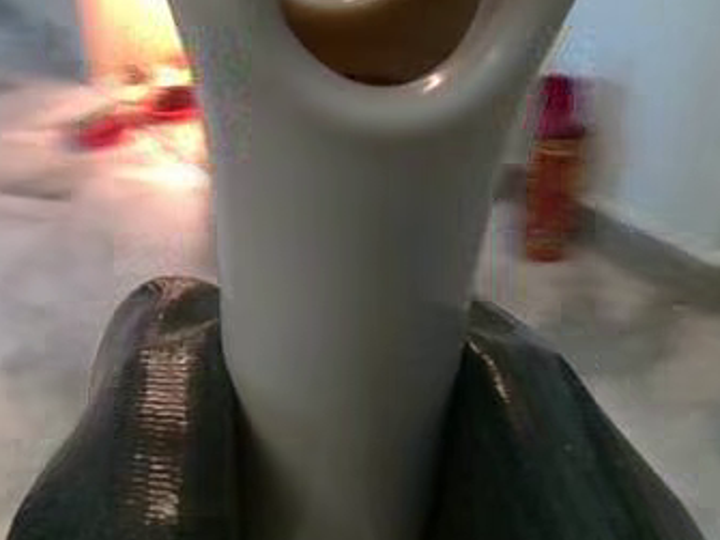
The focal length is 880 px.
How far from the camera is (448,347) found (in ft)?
0.235

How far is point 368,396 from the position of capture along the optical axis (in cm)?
7.0

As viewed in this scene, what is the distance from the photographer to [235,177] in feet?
0.204

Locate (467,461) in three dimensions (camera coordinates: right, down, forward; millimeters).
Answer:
(9, 16, 76)

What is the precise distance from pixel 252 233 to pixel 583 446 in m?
0.030

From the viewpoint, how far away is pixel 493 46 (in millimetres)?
62

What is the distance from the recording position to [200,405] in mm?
66

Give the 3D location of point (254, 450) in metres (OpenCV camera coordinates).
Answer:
(-0.009, 0.015, 0.075)

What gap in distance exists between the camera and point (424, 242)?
64 mm

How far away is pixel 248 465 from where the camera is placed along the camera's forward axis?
0.251ft

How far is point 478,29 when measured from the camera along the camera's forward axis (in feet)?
0.206

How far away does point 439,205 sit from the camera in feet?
0.207

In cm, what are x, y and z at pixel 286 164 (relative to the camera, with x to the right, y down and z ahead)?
(-0.5, -0.7, 6.0)
